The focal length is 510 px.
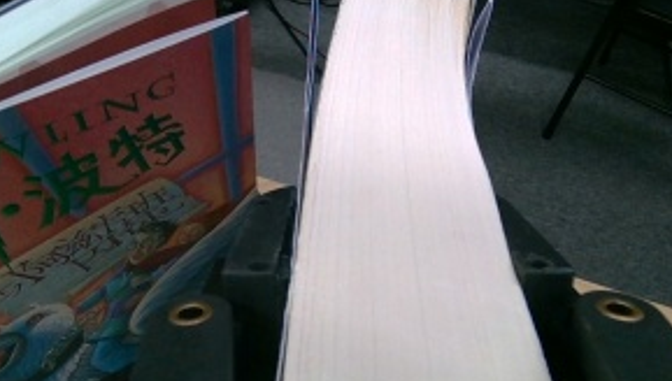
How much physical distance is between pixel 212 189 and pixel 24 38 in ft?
0.277

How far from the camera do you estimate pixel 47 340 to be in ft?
0.604

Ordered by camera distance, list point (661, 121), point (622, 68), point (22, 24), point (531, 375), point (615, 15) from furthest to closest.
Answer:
point (622, 68) > point (661, 121) > point (615, 15) > point (22, 24) > point (531, 375)

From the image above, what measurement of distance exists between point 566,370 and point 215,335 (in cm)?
4.9

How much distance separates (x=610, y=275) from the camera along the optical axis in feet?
3.736

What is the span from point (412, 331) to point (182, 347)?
3.0 centimetres

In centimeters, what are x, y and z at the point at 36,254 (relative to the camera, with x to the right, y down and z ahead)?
(-9.6, 2.0, 16.0)

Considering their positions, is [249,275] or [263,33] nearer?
[249,275]

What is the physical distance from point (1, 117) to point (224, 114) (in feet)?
0.232

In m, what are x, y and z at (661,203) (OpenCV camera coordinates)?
(0.826, 0.033, 1.280)

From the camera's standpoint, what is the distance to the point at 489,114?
145.2 cm

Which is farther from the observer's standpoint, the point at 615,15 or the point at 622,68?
the point at 622,68

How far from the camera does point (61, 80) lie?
130mm

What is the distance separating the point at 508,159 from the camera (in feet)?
4.420

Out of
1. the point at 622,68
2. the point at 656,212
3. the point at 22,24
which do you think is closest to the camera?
the point at 22,24

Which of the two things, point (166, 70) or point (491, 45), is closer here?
point (166, 70)

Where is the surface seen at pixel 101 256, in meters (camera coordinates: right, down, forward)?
(-0.086, 0.024, 0.183)

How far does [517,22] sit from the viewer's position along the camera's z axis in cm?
175.4

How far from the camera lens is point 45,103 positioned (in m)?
0.129

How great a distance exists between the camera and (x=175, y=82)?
6.03 inches

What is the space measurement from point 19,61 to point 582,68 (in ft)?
4.509

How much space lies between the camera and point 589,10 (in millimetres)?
1825

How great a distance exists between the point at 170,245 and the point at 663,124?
1633 mm
